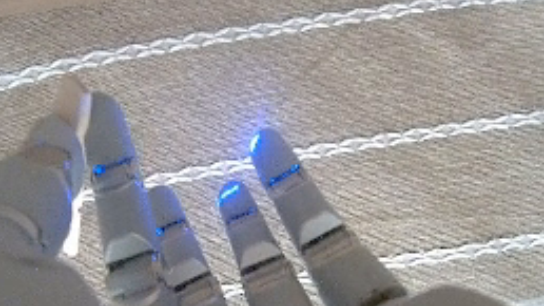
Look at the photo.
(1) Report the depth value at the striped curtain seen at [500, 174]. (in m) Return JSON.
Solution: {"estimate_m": 0.513}
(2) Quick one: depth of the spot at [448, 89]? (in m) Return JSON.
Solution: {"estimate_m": 0.503}
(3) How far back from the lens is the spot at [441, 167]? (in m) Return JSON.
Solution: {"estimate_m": 0.498}
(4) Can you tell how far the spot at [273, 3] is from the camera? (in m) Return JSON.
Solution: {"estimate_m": 0.466}
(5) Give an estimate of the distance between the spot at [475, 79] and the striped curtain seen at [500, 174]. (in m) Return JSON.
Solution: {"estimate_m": 0.091}
